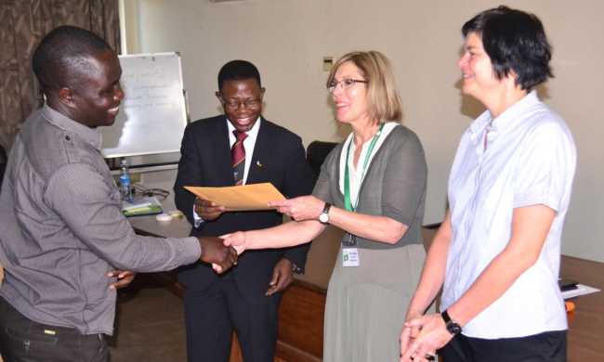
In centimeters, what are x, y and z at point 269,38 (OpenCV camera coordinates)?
(-32, -141, 611)

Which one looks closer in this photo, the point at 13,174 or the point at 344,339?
the point at 13,174

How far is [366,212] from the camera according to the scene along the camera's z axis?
7.09 ft

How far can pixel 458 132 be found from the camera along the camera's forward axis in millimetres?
4684

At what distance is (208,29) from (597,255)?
4.52 meters

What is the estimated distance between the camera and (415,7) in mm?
4852

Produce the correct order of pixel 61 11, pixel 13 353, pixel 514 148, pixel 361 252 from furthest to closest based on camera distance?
1. pixel 61 11
2. pixel 361 252
3. pixel 13 353
4. pixel 514 148

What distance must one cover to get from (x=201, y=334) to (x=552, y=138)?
1607mm

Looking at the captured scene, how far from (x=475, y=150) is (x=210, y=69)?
213 inches

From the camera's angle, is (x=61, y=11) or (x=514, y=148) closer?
(x=514, y=148)

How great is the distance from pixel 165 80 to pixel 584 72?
3.96 metres

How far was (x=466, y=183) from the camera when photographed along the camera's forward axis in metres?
1.68

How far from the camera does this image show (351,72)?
7.40 feet

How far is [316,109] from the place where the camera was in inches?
227

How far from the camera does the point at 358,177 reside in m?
2.22

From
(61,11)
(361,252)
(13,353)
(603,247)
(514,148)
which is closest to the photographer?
(514,148)

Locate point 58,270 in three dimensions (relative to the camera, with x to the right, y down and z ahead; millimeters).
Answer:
(-701, 258, 1770)

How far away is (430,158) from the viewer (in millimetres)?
4934

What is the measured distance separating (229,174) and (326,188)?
443 millimetres

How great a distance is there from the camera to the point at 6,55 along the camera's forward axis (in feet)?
20.7

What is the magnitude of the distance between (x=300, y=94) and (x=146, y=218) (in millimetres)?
2378

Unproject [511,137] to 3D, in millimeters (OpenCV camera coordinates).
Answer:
(531, -110, 1561)

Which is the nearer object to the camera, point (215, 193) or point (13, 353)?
point (13, 353)
